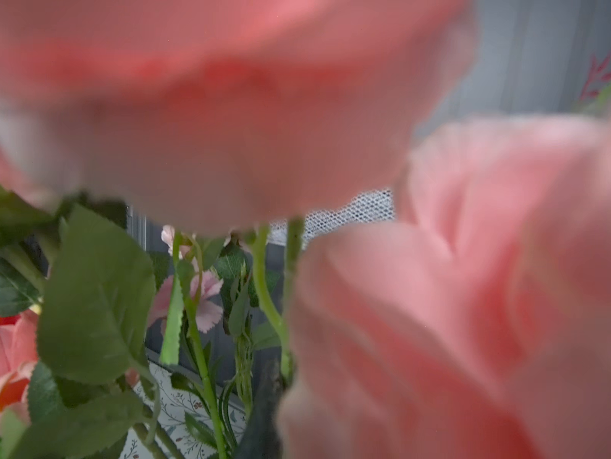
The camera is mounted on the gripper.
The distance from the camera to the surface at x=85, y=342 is 3 inches.
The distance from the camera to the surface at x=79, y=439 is 4 inches.
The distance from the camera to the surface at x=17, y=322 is 5 inches.
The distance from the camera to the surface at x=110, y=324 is 4 inches.
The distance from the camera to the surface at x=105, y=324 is 4 inches.
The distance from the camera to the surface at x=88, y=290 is 3 inches.
